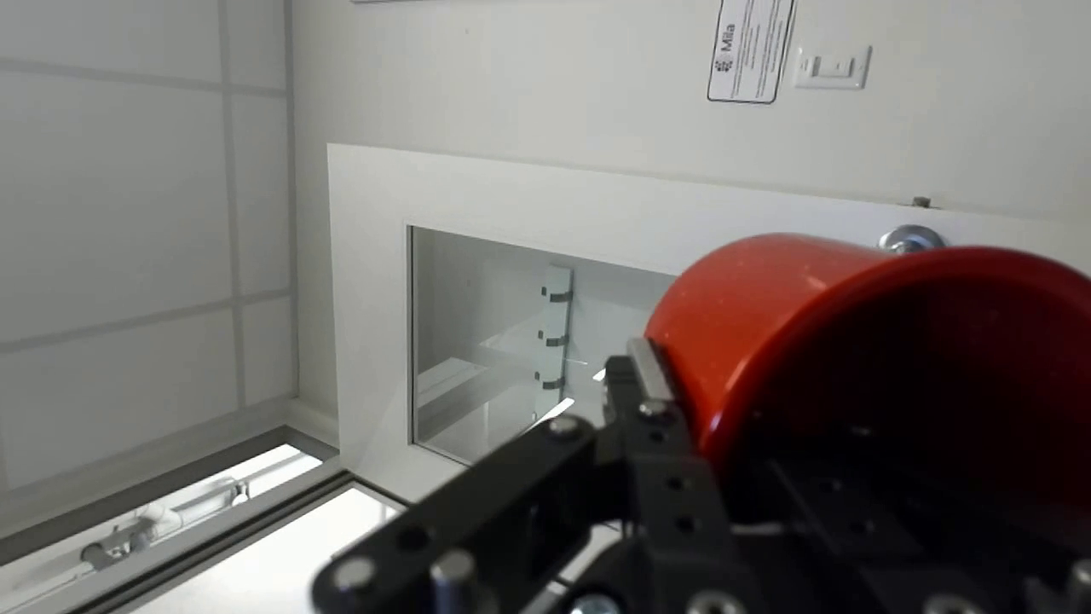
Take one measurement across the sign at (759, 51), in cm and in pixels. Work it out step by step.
Real size ≈ 15.3 cm
Edge pixels: (714, 45), (787, 56)
Size in the image = √((787 − 714)² + (56 − 45)²) = 74 px
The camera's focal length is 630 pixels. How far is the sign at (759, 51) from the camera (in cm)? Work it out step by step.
Distance from the camera = focal length × real size / size in the image = 630 × 15.3 / 74 = 130.3 cm
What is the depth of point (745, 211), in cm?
116.8
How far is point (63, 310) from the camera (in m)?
1.73
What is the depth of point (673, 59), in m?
1.39
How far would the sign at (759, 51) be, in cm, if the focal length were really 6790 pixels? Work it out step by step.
Distance from the camera = focal length × real size / size in the image = 6790 × 15.3 / 74 = 1403.9 cm
